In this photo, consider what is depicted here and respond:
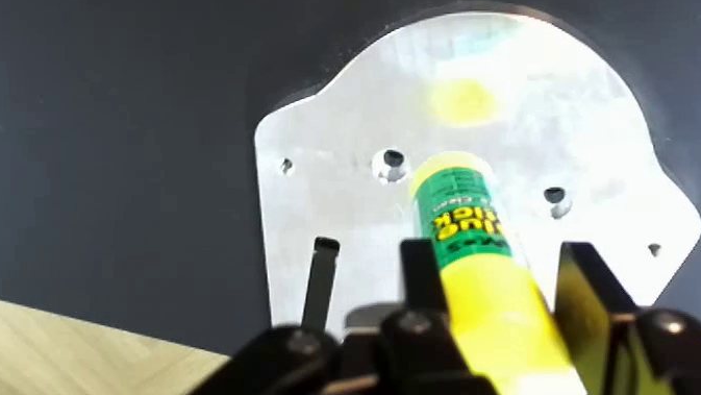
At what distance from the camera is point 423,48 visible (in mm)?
304

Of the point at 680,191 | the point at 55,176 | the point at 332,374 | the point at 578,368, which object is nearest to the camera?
the point at 332,374

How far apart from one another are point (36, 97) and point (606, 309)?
0.304m

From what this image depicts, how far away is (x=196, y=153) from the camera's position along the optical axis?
359 millimetres

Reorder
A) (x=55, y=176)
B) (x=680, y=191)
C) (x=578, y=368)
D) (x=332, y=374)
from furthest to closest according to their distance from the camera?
(x=55, y=176) → (x=680, y=191) → (x=578, y=368) → (x=332, y=374)

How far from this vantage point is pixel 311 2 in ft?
1.041

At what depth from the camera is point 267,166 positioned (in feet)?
1.117

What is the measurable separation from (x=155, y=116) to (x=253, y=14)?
0.229 ft

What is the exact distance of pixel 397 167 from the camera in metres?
0.332

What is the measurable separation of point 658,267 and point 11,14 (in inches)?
12.04

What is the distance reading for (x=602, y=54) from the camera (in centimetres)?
30.5

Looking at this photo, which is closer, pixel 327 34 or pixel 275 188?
pixel 327 34

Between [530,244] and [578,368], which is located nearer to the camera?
[578,368]

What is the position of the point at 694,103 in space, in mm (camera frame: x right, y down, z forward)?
(139, -38, 307)

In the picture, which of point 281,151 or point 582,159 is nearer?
point 582,159

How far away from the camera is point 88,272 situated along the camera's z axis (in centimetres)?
40.5

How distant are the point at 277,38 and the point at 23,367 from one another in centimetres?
140.5

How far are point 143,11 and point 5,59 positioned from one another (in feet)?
0.246

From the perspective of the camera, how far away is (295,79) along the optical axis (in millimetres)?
333

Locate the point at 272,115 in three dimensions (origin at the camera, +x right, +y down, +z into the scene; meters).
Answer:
(-0.033, -0.035, 0.329)

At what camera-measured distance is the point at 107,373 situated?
58.69 inches

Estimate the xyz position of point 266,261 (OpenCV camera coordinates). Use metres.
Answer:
(-0.042, 0.032, 0.380)

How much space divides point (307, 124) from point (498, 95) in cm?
8.1
